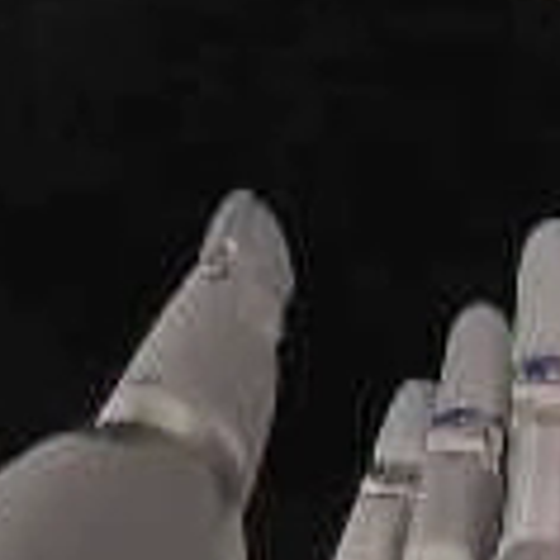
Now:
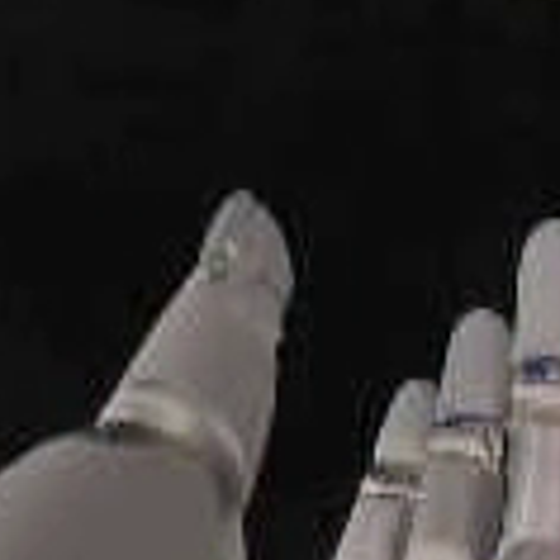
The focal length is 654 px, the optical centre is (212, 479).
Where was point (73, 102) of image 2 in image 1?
[120, 142]
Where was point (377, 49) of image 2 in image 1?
[424, 86]
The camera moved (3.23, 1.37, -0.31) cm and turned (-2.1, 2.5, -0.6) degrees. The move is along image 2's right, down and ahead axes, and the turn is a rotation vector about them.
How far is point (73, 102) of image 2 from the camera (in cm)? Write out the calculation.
Match in image 1: (120, 142)
Lens distortion: too large to triangulate
Depth ≈ 81.6 cm
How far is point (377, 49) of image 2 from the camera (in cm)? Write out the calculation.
Match in image 1: (424, 86)
Lens distortion: too large to triangulate
Depth ≈ 76.7 cm
